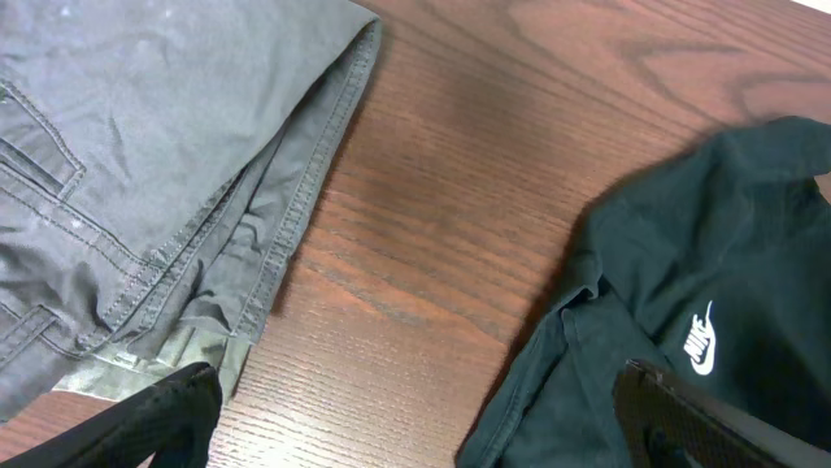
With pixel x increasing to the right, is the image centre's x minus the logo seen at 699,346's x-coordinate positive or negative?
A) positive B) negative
B
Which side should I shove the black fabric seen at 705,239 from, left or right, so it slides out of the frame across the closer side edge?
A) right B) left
B
